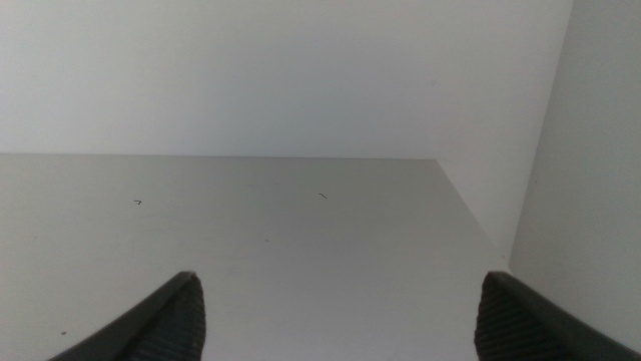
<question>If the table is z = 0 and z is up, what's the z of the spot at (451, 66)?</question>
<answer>Measured up from the table, the spot at (451, 66) is at 13.8 cm.</answer>
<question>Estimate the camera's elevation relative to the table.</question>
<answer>The camera is 26.6 cm above the table.</answer>
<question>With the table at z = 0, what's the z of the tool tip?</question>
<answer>The fingertips are 18.6 cm off the table.</answer>
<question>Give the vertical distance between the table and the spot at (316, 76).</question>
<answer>Measured up from the table, the spot at (316, 76) is at 11.8 cm.</answer>
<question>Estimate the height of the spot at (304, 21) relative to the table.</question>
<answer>The spot at (304, 21) is 18.8 cm above the table.</answer>
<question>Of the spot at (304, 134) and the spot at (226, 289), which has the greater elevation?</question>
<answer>The one that's higher is the spot at (304, 134).</answer>
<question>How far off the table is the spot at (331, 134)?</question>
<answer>The spot at (331, 134) is 3.5 cm above the table.</answer>
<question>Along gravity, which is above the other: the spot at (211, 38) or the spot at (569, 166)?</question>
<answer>Of the spot at (211, 38) and the spot at (569, 166), the spot at (211, 38) is higher.</answer>
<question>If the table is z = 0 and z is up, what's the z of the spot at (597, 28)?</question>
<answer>Measured up from the table, the spot at (597, 28) is at 20.2 cm.</answer>
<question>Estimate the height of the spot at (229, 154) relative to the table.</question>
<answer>Measured up from the table, the spot at (229, 154) is at 0.0 cm.</answer>
